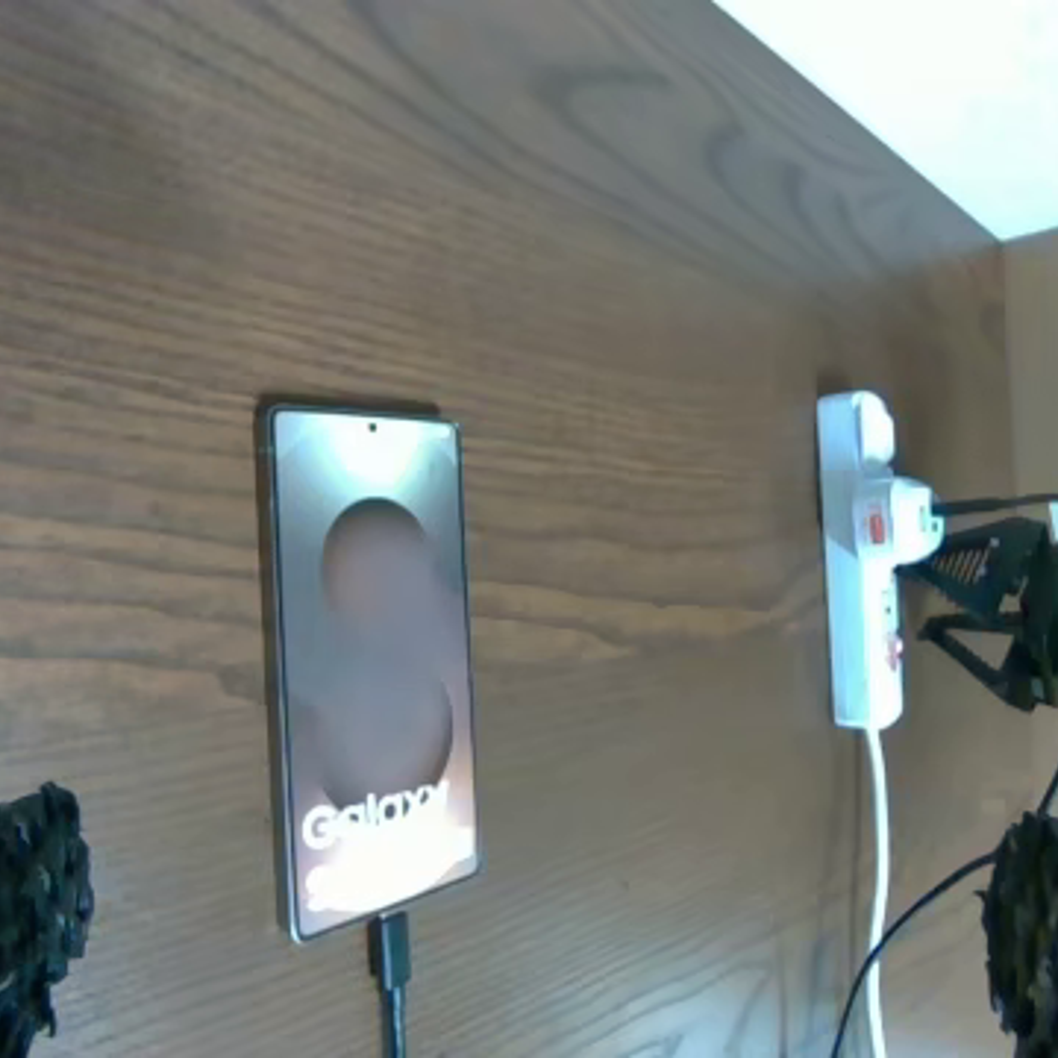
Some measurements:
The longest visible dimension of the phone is 0.160 metres.
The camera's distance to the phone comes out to 0.309 metres.
